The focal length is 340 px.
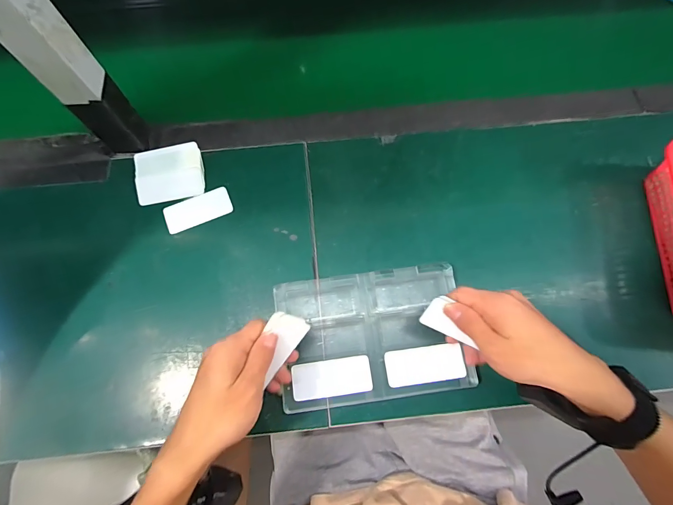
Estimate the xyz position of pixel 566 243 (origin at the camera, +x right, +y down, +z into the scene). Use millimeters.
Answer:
(280, -11, 415)

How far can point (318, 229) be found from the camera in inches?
16.64

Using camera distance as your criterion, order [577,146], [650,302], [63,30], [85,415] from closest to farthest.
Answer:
1. [63,30]
2. [85,415]
3. [650,302]
4. [577,146]

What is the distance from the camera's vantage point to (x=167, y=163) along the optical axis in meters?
0.44

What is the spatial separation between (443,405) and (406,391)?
1.74 inches

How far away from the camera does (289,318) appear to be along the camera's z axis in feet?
1.01

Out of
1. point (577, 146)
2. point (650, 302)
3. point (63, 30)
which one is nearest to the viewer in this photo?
point (63, 30)

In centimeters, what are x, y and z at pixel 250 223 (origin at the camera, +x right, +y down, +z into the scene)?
(-10.8, -3.6, 42.8)

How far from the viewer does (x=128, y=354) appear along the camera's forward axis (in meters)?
0.38

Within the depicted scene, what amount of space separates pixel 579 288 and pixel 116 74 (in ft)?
2.08

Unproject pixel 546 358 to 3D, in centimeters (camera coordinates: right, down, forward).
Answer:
(17.0, 8.6, 27.6)

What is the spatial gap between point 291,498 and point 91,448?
0.30 m

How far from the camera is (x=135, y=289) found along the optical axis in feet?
1.32

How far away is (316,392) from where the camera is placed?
35.4 cm

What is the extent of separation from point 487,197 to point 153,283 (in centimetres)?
42.3

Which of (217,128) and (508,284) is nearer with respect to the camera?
(508,284)

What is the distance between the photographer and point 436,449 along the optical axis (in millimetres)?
521

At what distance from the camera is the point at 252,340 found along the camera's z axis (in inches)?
11.72

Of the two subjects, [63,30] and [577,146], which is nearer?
[63,30]

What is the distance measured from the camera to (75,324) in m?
0.39

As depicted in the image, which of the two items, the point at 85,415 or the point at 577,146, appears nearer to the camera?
the point at 85,415

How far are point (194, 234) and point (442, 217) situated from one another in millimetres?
308

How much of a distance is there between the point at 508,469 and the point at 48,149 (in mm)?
794
